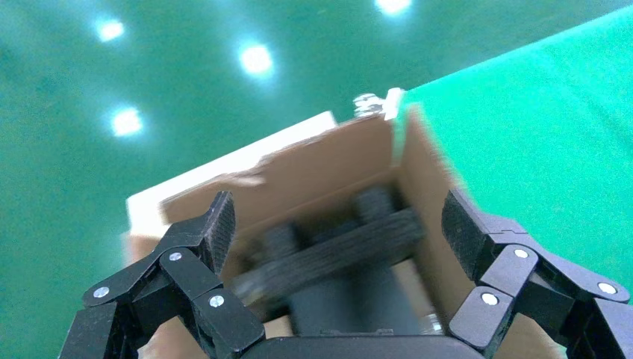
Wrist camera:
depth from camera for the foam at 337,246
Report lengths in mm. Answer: 410
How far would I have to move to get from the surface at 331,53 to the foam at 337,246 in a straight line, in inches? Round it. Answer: 15
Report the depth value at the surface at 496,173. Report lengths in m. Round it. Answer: 0.48
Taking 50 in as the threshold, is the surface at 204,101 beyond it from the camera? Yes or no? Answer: No.
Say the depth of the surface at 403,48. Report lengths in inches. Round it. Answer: 23
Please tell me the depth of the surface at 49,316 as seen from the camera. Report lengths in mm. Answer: 538
